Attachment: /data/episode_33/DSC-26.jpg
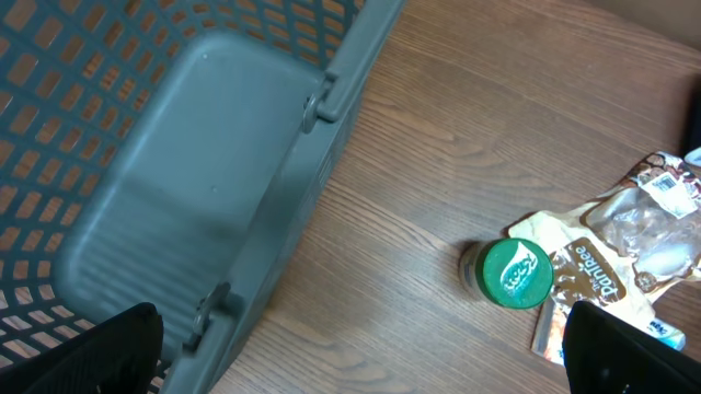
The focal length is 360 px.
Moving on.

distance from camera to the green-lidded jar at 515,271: 32 centimeters
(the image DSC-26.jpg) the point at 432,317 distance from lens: 40 centimeters
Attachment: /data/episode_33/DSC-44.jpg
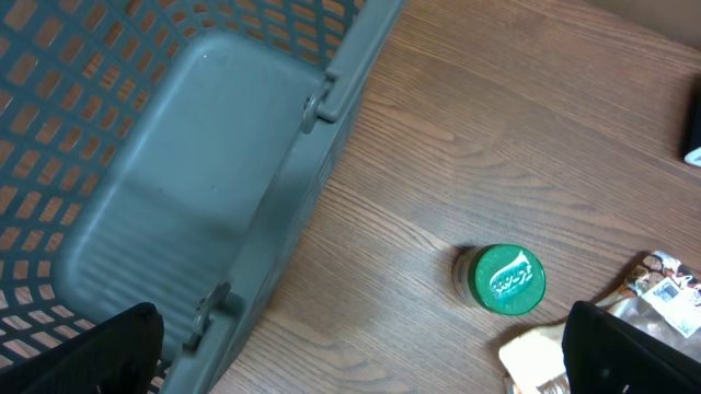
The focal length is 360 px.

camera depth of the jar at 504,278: 32 centimeters
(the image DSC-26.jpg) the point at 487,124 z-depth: 44 centimeters
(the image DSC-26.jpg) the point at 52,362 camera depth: 6 centimeters
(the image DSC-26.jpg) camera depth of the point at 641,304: 36 centimeters
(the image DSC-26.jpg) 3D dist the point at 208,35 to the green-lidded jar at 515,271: 45 centimeters
